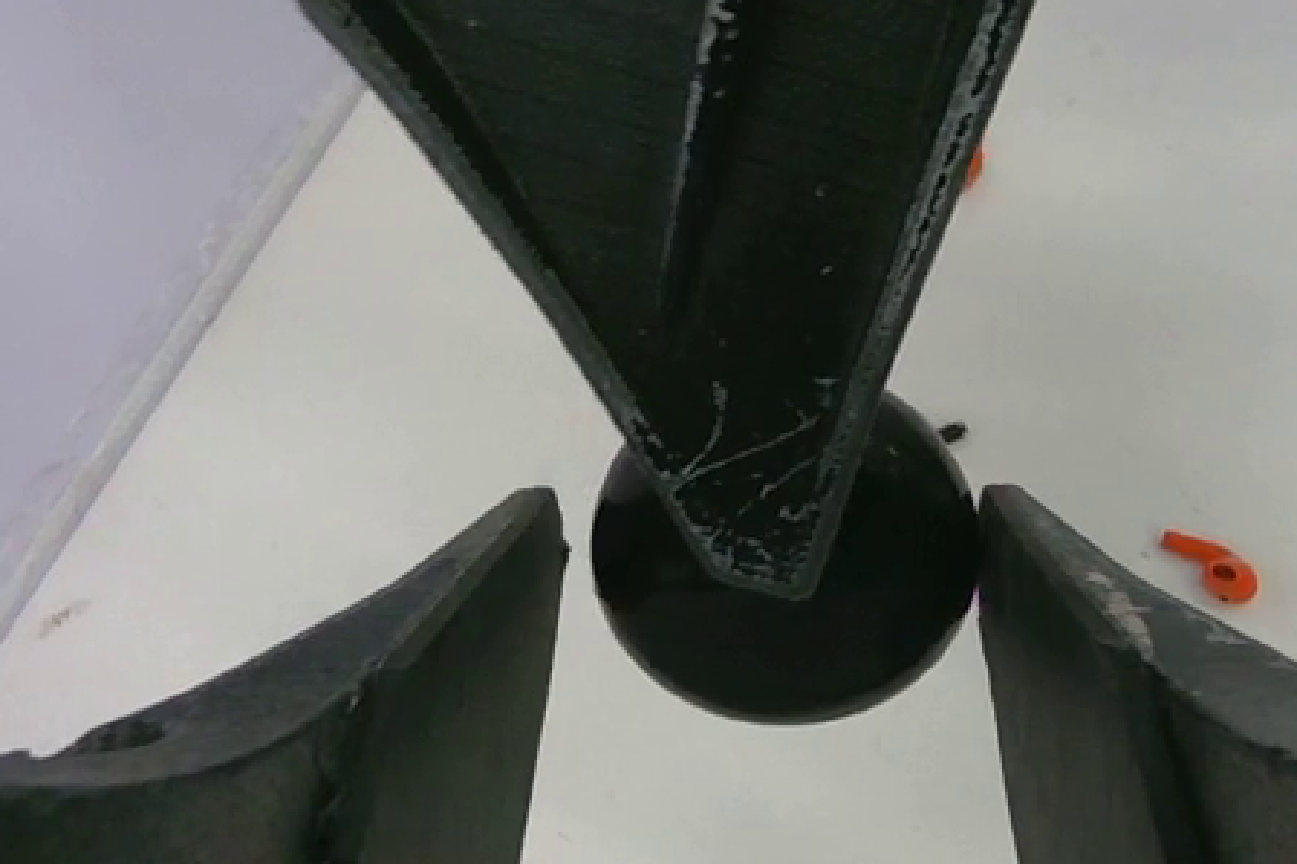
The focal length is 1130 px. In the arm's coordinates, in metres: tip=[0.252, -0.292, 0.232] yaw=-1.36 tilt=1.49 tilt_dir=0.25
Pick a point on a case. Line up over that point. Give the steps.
Case: pixel (781, 614)
Spot straight below the gripper: (765, 510)
Offset right in the image: about 0.005 m
Offset up in the image: about -0.018 m
Image right, in the arm's axes = (cos(yaw), sin(yaw)) = (cos(-1.36), sin(-1.36)) = (0.209, -0.978)
Image up, in the arm's axes = (-sin(yaw), cos(yaw)) = (0.978, 0.209)
Move = offset right * image right + offset up * image up = 0.005 * (0.209, -0.978) + (-0.018) * (0.978, 0.209) = (-0.017, -0.009) m
Goal = tip + move = (0.252, -0.292) + (-0.017, -0.009) = (0.235, -0.301) m
Length of the move = sqrt((-0.017)^2 + (-0.009)^2) = 0.019 m
Lined up before moving (within 0.02 m)? 0.019 < 0.02, so yes
